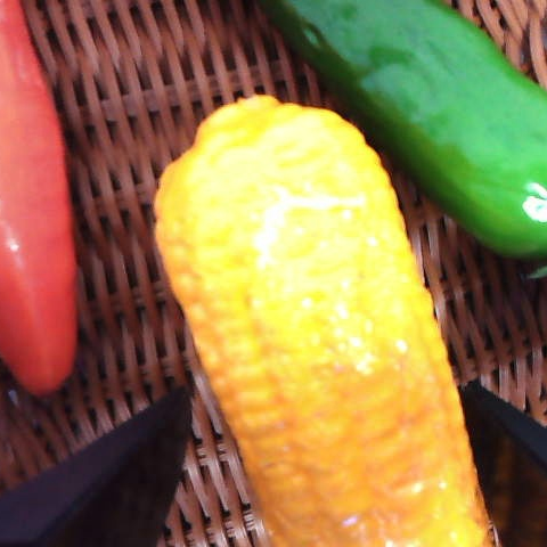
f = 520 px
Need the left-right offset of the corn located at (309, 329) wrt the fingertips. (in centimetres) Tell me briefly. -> Roughly 0.4 centimetres to the left.
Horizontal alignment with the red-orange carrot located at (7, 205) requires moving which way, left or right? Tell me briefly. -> From what I can see, left.
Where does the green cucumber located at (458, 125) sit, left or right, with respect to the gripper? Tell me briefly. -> The green cucumber located at (458, 125)? right.
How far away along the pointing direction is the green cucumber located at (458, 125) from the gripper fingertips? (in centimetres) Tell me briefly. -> Approx. 0.6 centimetres.
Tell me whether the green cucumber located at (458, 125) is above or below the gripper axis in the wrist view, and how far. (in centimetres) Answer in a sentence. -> Go 6.2 centimetres up.
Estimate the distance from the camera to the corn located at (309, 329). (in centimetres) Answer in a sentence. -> It's 8.8 centimetres away.
